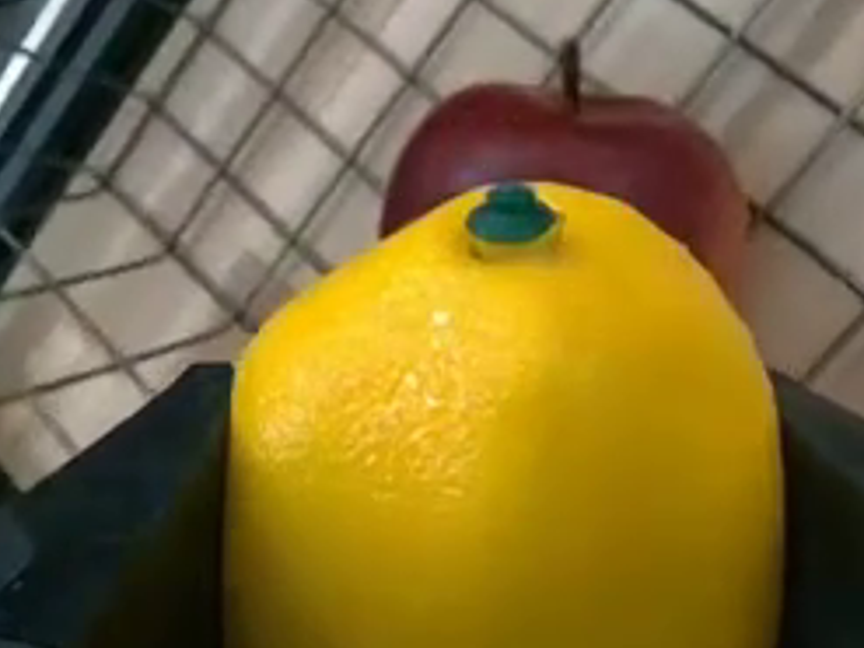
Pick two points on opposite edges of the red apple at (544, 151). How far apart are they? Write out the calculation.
Real span ~ 6.0 cm
Endpoints: (421, 126), (743, 193)
Span in the image = sqrt((743 - 421)**2 + (193 - 126)**2) = 329 px
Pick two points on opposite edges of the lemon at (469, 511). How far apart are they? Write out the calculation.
Real span ~ 4.2 cm
Endpoints: (229, 511), (778, 511)
Span in the image = 778 - 229 = 549 px
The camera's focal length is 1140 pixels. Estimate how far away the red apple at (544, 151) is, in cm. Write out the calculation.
Depth = focal length * real span / span in the image = 1140 * 6.0 / 329 = 20.8 cm
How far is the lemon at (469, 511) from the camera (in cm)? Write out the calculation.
Depth = focal length * real span / span in the image = 1140 * 4.2 / 549 = 8.7 cm
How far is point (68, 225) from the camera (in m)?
0.325
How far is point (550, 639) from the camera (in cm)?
8.0
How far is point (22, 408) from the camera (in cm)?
32.7
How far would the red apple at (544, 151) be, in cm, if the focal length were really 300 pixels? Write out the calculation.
Depth = focal length * real span / span in the image = 300 * 6.0 / 329 = 5.5 cm
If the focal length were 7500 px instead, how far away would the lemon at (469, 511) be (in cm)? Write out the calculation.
Depth = focal length * real span / span in the image = 7500 * 4.2 / 549 = 57.4 cm
